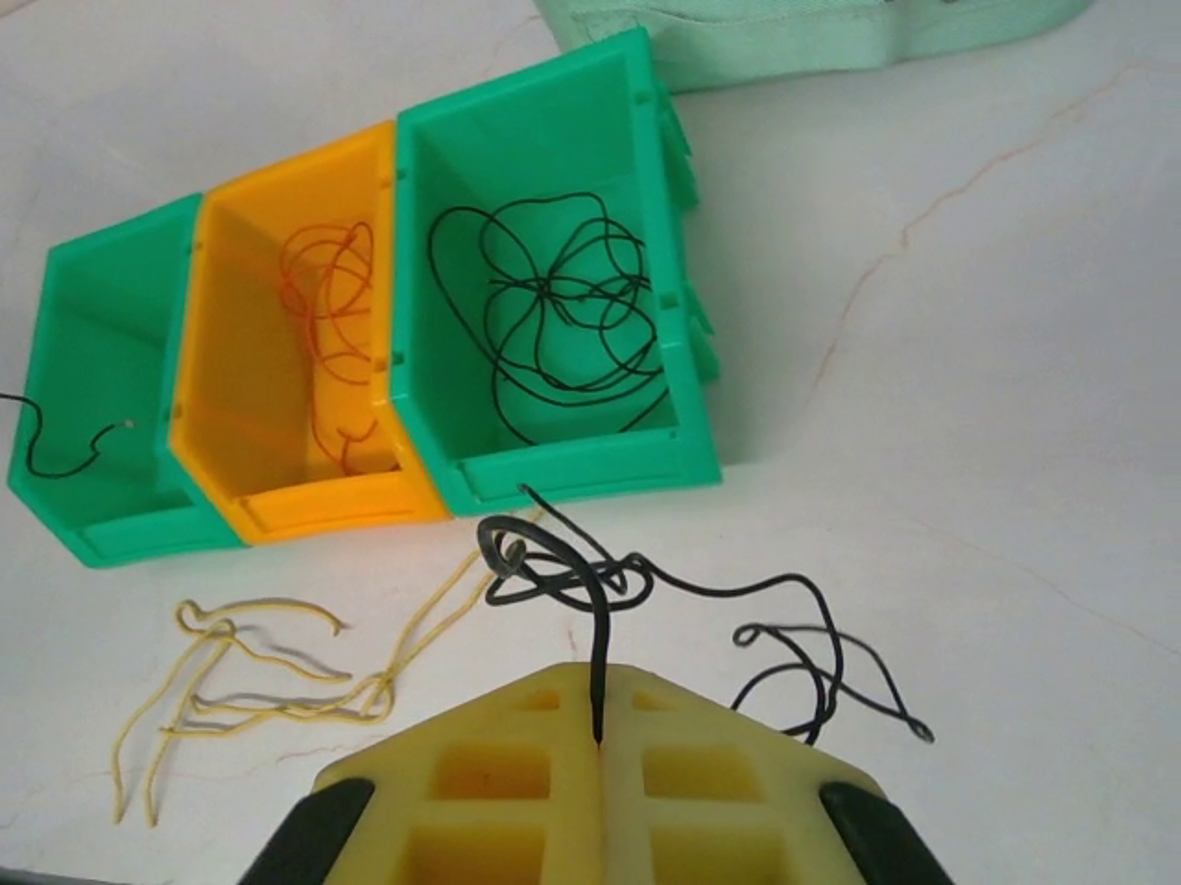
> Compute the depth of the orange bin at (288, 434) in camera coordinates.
38.9cm
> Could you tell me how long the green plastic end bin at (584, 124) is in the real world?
18.1cm
